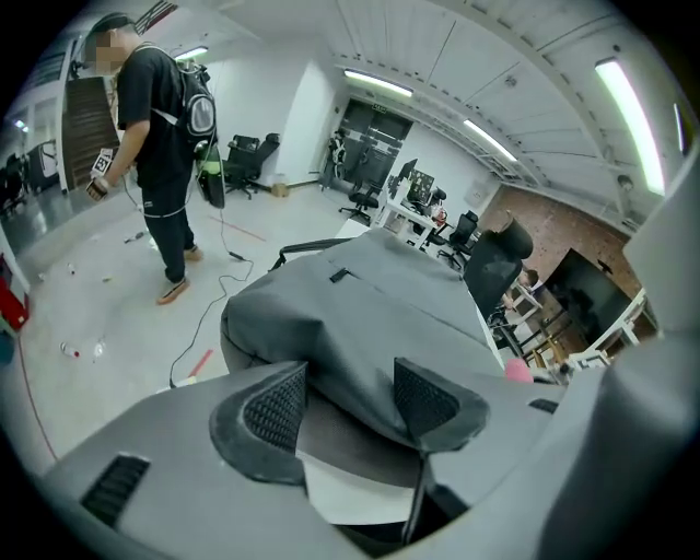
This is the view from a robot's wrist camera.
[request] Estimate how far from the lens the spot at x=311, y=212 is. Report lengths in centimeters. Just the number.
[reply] 265.3
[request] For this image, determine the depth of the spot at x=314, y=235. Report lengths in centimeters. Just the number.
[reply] 214.6
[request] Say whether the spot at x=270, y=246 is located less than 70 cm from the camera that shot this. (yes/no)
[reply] No.
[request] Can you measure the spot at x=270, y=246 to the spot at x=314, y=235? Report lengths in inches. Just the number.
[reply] 26.1
